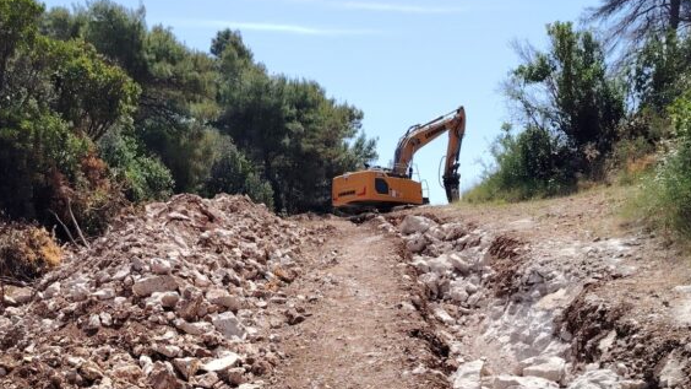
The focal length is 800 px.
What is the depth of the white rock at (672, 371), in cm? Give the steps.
Edge pixels: (671, 354), (671, 387)
Real size ≈ 22.0 cm
Size in the image = 387 - 354 = 33 px
Depth = focal length · real size / size in the image = 800 · 22.0 / 33 = 533.3 cm
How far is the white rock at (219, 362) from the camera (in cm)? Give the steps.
Edge pixels: (203, 370), (240, 356)
Real size ≈ 34.1 cm
Size in the image = √((240 - 203)² + (370 - 356)²) = 40 px
Depth = focal length · real size / size in the image = 800 · 34.1 / 40 = 682.0 cm
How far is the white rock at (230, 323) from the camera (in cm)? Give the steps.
Edge pixels: (213, 326), (244, 326)
Real size ≈ 29.9 cm
Size in the image = 244 - 213 = 31 px
Depth = focal length · real size / size in the image = 800 · 29.9 / 31 = 771.6 cm
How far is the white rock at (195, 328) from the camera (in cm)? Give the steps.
Edge pixels: (175, 325), (212, 329)
Real size ≈ 34.2 cm
Size in the image = √((212 - 175)² + (329 - 325)²) = 37 px
Depth = focal length · real size / size in the image = 800 · 34.2 / 37 = 739.5 cm
